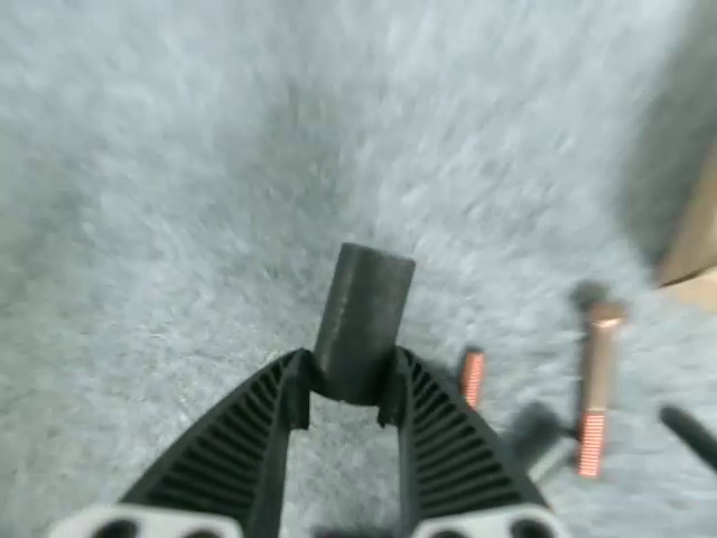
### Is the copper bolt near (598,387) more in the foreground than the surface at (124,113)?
Yep

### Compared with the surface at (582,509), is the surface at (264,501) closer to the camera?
Yep

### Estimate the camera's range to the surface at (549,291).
Approx. 22.8 cm

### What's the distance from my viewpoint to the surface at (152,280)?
Approx. 27.6 cm

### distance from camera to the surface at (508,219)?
Approx. 23.5 cm

